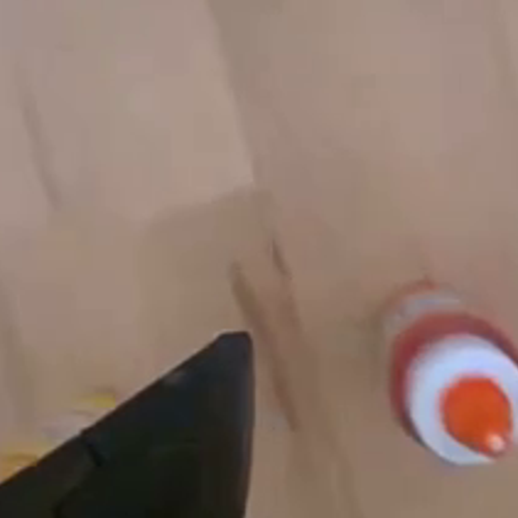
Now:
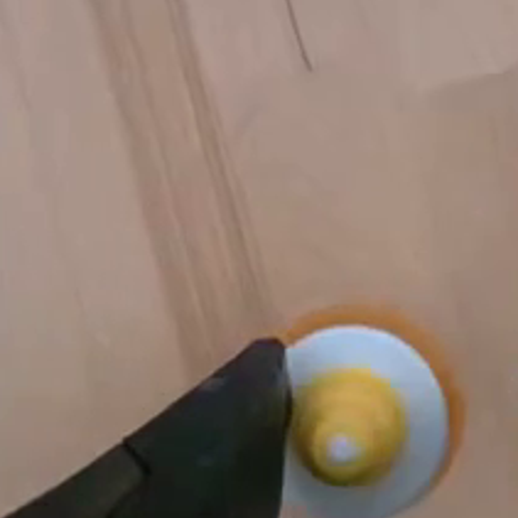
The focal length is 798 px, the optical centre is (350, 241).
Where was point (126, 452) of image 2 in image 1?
on the gripper
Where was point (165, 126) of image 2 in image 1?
out of view
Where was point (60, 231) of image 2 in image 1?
out of view
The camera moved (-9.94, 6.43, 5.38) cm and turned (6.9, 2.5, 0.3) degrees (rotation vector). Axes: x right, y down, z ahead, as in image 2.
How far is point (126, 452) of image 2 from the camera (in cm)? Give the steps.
In image 1: it moves with the camera, so can't triangulate
Depth by eye: about 7.0 cm
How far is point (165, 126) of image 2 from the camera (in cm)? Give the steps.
In image 1: out of view, so can't triangulate
Depth by eye: about 20.3 cm
